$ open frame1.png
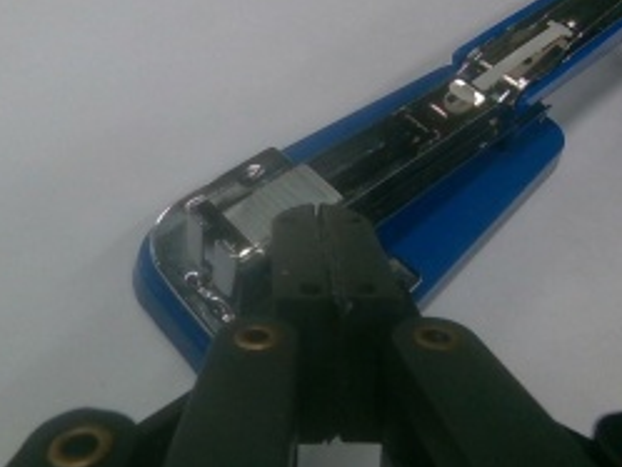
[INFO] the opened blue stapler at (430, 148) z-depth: 14 centimetres
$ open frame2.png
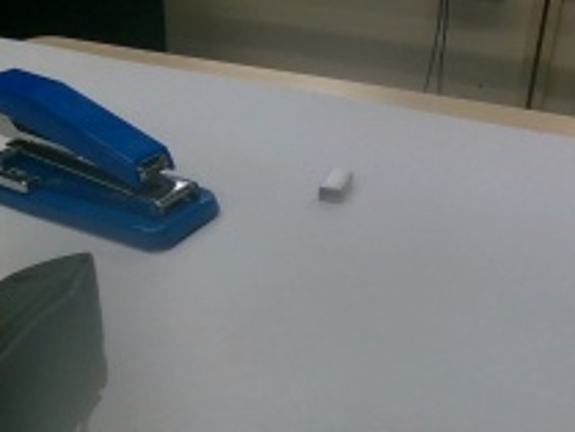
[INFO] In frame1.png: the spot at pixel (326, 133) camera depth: 16 centimetres
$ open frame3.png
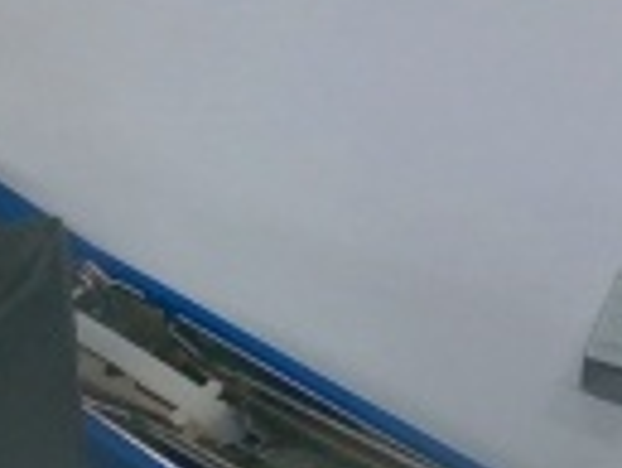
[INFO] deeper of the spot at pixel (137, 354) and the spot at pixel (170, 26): the spot at pixel (170, 26)
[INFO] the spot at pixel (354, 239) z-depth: 21 centimetres
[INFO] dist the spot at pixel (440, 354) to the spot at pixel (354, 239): 4 centimetres
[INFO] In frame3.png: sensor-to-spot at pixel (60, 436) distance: 9 centimetres
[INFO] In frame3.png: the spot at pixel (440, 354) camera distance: 19 centimetres
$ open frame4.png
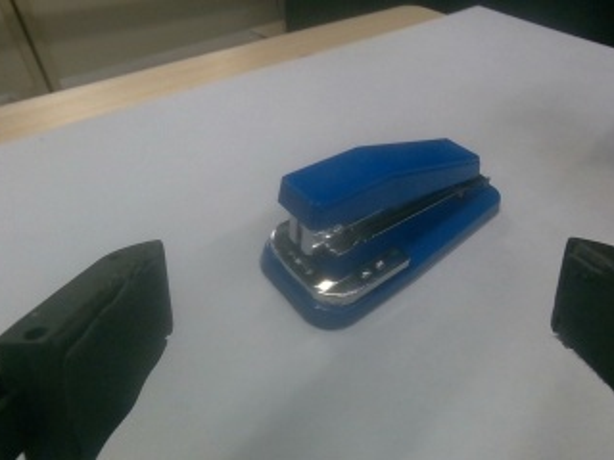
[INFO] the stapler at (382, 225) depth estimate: 19 centimetres
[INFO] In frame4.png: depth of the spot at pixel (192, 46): 147 centimetres
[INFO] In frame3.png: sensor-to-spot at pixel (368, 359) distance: 19 centimetres
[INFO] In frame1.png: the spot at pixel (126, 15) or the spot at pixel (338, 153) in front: the spot at pixel (338, 153)
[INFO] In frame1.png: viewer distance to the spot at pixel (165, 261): 12 centimetres
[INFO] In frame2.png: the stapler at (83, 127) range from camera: 29 centimetres
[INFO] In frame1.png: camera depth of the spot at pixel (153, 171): 16 centimetres
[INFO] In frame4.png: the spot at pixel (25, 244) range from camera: 21 centimetres
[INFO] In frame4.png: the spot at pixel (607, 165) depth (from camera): 27 centimetres
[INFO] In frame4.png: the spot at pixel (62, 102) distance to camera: 35 centimetres
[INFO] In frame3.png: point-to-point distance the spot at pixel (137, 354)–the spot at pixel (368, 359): 5 centimetres
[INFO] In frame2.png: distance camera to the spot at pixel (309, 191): 33 centimetres
